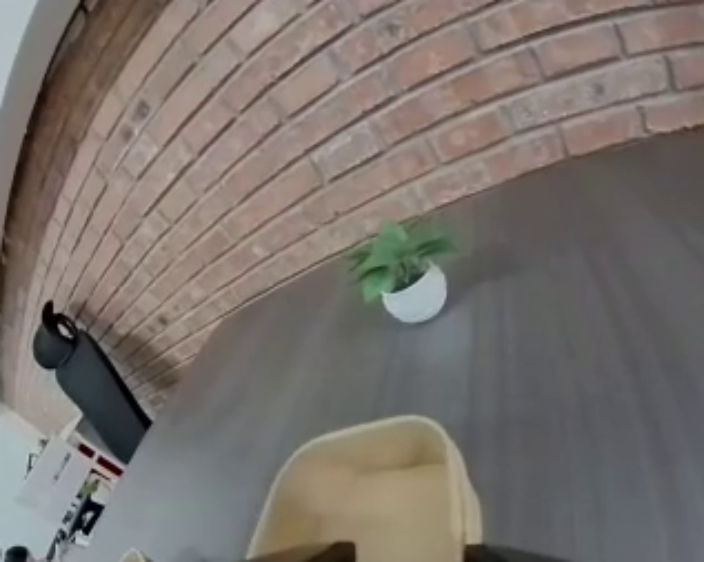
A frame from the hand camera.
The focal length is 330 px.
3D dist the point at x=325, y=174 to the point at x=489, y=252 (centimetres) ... 33.7
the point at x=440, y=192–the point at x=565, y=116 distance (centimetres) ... 21.7
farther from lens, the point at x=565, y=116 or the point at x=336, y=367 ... point at x=565, y=116
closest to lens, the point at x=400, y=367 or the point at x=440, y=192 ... point at x=400, y=367
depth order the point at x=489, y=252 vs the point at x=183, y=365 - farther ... point at x=183, y=365
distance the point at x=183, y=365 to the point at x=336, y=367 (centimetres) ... 94.2
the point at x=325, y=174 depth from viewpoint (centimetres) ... 59.0
